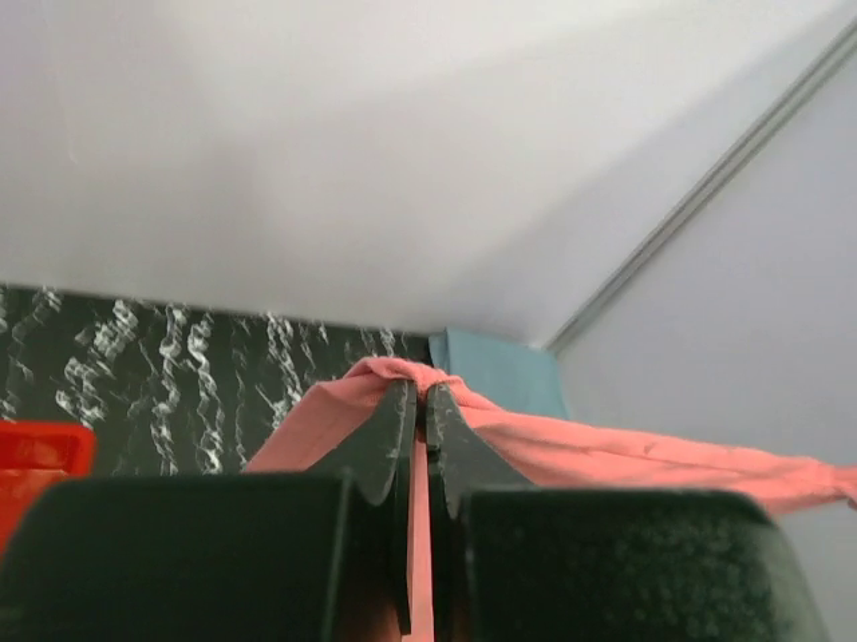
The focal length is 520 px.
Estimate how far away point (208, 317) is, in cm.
85.1
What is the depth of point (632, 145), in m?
0.850
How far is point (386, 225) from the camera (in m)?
0.836
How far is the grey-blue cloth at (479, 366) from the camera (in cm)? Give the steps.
True size ≈ 28.5 cm
Endpoints: (430, 353), (561, 390)
Size in the image = sqrt((561 - 430)^2 + (390 - 353)^2) = 136 px
Distance = focal length * true size / size in the image = 520 * 28.5 / 136 = 109.0 cm
